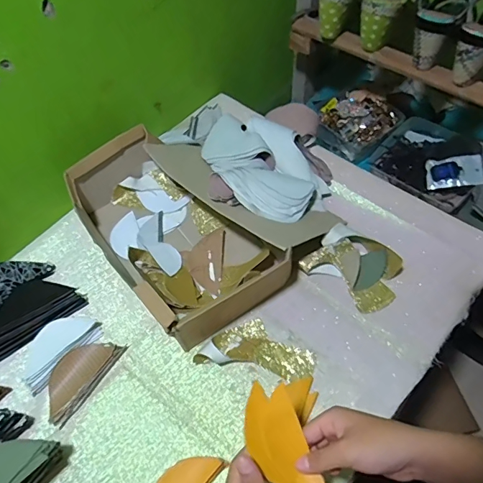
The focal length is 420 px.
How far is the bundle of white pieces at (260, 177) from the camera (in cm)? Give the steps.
Edge pixels: (224, 114), (303, 216)
Actual size ≈ 22.0 cm
Apparent size = sqrt((303 - 224)^2 + (216 - 114)^2) = 129 px
Depth = focal length * actual size / apparent size = 420 * 22.0 / 129 = 71.6 cm
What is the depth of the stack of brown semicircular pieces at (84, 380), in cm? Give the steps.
Edge pixels: (113, 343), (49, 422)
Actual size ≈ 13.9 cm
Apparent size = sqrt((113 - 49)^2 + (422 - 343)^2) = 102 px
Depth = focal length * actual size / apparent size = 420 * 13.9 / 102 = 57.2 cm
